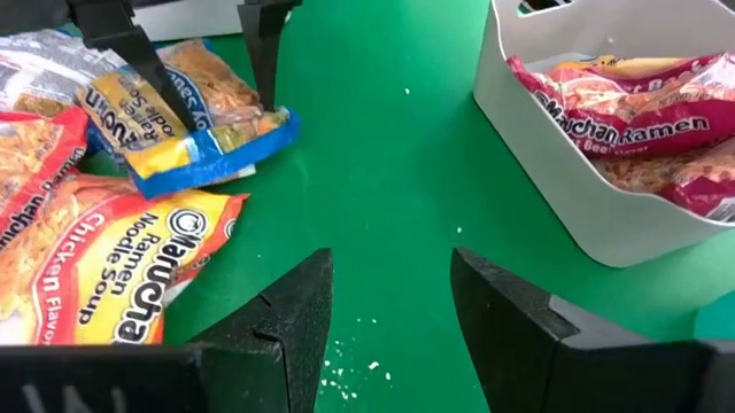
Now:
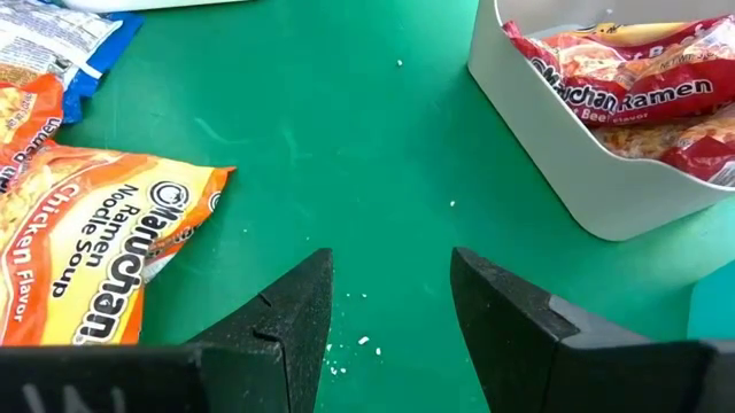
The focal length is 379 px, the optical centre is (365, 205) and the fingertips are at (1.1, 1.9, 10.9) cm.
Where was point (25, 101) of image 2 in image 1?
[53, 132]
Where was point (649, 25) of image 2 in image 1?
[647, 60]
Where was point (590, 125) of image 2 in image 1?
[592, 156]
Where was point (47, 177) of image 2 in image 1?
[74, 207]
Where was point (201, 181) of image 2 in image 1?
[217, 209]
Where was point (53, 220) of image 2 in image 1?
[80, 249]
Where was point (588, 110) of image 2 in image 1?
[590, 142]
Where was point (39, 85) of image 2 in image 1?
[66, 117]
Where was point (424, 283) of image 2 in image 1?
[431, 311]
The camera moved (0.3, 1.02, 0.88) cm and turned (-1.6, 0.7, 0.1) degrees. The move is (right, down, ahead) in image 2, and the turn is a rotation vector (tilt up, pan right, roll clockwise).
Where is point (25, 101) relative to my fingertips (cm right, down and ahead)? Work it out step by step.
Match in image 1: (53, 132)
Lens distortion: small
Without the rotation = (53, 132) rotated by (1.6, -0.7, -0.1) degrees = (43, 121)
Parallax in y = 121 - 101 = 20 px
Pixels from centre = 121 - 205 = -84 px
Depth = (focal length * move down - pixels from centre * move ahead) / parallax = (379 * 1.02 - (-84) * 0.88) / 20 = (386.58 - (-73.92)) / 20 = 460.5 / 20 = 23.0 cm
Right of the camera ≈ -20.9 cm
Down from the camera ≈ -6.4 cm
Offset = (right, down, depth) - fingertips = (-20.9, -6.4, 23.0) - (1.1, 1.9, 10.9) = (-22.0, -8.3, 12.1) cm
Between the fingers? no
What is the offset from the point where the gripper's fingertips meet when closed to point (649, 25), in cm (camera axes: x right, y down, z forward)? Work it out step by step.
Match in image 1: (647, 60)
Lens distortion: small
Without the rotation = (647, 60) rotated by (1.6, -0.7, -0.1) degrees = (643, 49)
Parallax in y = 49 - 25 = 24 px
Pixels from centre = 49 - 205 = -156 px
Depth = (focal length * move down - pixels from centre * move ahead) / parallax = (379 * 1.02 - (-156) * 0.88) / 24 = (386.58 - (-137.28)) / 24 = 523.86 / 24 = 21.8 cm
Right of the camera ≈ 16.6 cm
Down from the camera ≈ -10.5 cm
Offset = (right, down, depth) - fingertips = (16.6, -10.5, 21.8) - (1.1, 1.9, 10.9) = (15.5, -12.4, 10.9) cm
Between the fingers? no
